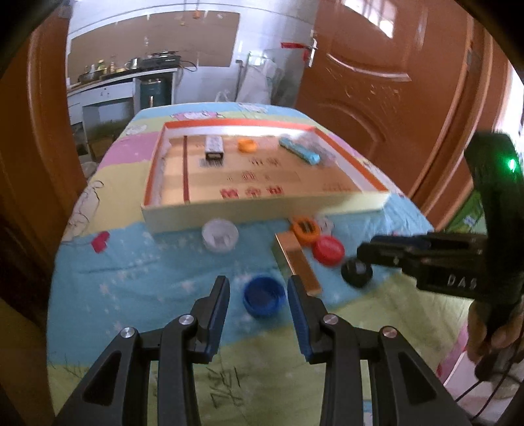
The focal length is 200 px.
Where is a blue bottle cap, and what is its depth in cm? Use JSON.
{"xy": [263, 296], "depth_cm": 14.0}
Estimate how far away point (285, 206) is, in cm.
19.2
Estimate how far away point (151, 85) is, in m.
1.13
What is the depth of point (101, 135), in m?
1.24
